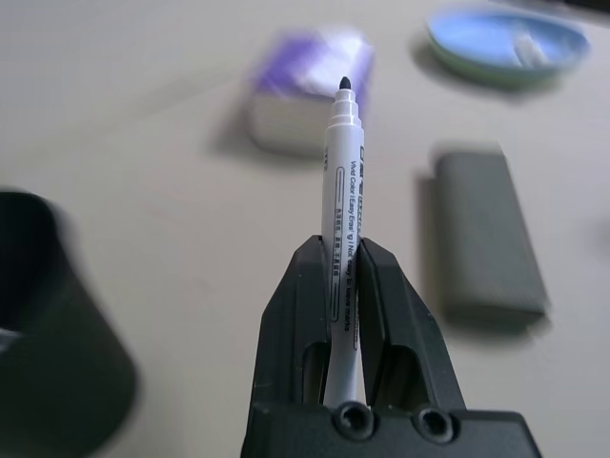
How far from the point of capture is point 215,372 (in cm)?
20.6

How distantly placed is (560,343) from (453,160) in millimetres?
151

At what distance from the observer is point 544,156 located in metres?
0.344

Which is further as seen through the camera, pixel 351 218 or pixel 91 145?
pixel 91 145

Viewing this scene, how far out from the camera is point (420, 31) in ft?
1.675

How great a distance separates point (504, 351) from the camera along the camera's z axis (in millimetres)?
220

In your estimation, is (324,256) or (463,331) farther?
(463,331)

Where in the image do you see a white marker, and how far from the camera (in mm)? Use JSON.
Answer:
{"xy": [343, 181], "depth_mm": 116}

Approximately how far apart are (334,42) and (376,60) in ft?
0.484

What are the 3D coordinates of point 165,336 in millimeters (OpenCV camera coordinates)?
(-82, 62, 219)

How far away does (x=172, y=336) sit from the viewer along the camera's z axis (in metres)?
0.219

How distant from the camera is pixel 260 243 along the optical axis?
0.264 metres

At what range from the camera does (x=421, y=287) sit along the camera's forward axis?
9.70 inches

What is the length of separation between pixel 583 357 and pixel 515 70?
0.322 meters

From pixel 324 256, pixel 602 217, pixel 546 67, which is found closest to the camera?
pixel 324 256

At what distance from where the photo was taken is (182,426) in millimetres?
189

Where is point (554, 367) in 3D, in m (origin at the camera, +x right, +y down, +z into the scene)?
(0.146, 0.080, 0.216)

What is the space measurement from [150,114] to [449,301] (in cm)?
30.8
